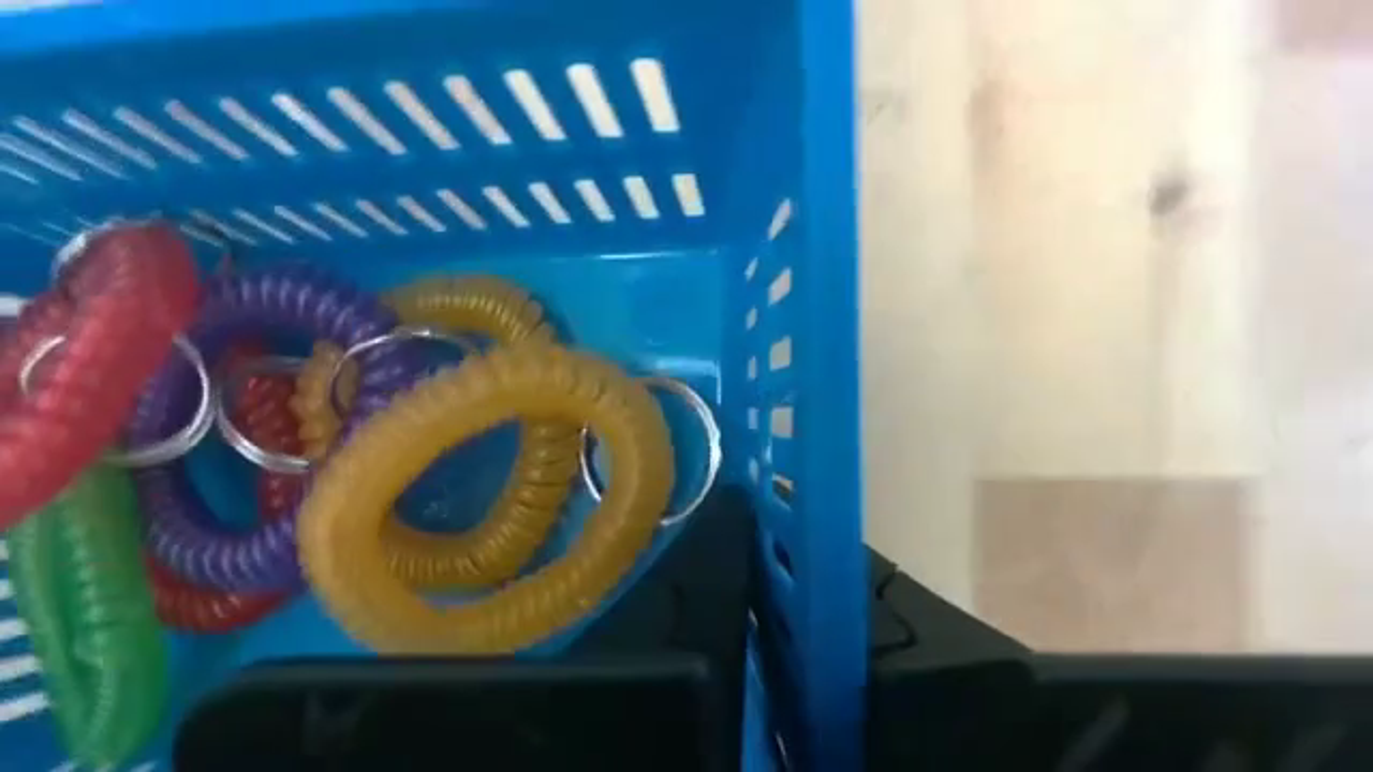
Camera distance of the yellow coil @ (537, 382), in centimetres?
10.6 centimetres
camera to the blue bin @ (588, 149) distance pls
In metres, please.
0.097 metres
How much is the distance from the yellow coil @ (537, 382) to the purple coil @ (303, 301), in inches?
1.7 inches
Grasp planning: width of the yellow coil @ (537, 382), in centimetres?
5.7 centimetres
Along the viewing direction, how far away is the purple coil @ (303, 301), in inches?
4.5 inches
